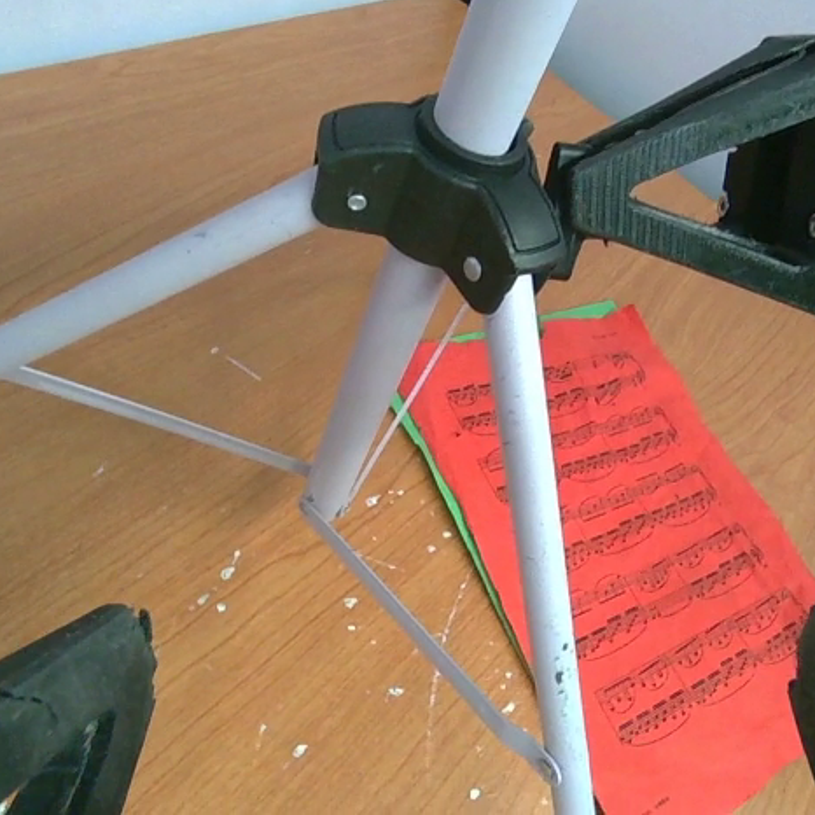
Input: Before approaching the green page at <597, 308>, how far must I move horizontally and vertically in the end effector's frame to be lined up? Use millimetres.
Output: 95 to the right and 82 down
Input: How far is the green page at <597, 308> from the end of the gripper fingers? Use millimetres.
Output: 439
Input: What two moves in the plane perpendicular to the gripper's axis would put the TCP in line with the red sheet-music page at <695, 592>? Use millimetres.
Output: 132 to the right and 198 down
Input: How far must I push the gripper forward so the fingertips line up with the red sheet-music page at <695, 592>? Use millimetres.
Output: 244
